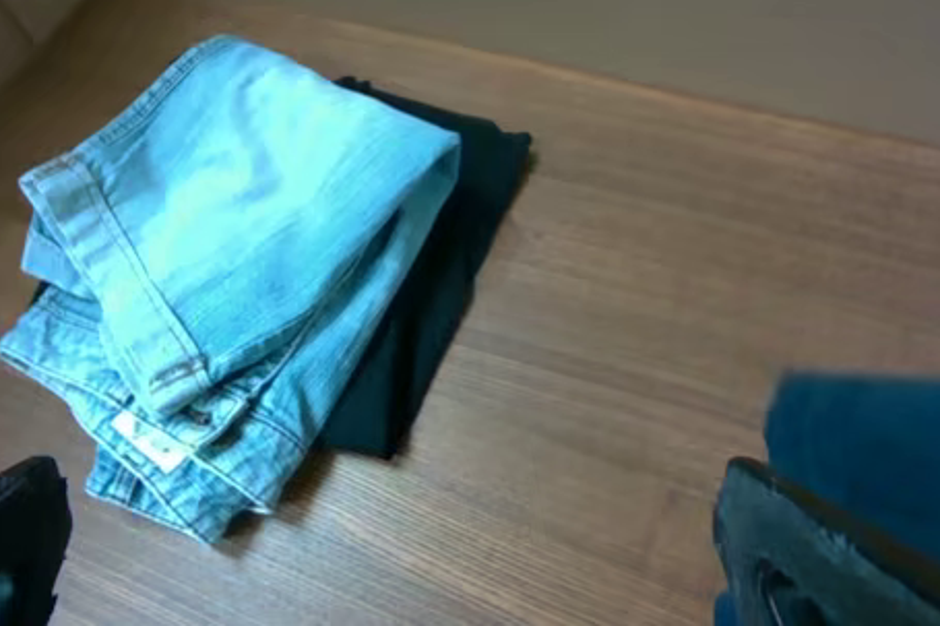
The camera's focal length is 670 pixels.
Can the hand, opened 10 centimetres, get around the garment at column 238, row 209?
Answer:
No
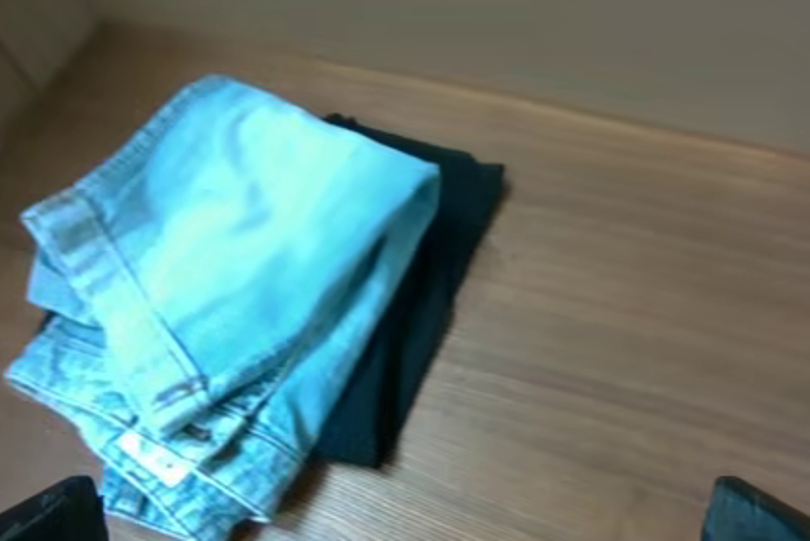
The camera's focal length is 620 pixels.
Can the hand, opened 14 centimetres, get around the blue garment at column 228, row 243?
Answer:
No
